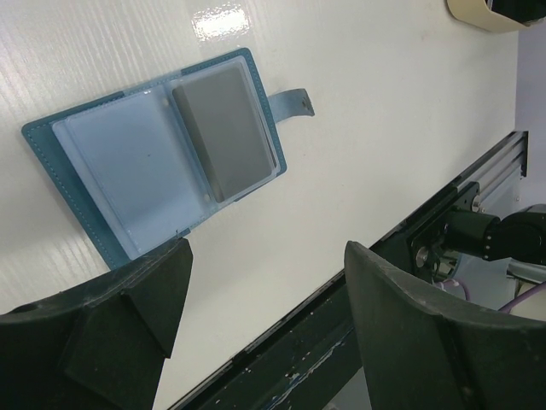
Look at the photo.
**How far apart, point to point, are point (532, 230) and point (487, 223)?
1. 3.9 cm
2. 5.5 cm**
2

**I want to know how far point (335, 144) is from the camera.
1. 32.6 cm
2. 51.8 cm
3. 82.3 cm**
1

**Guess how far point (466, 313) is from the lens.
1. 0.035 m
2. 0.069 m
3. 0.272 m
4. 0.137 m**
2

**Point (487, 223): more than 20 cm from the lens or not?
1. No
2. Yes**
2

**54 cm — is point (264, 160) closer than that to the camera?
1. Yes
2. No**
1

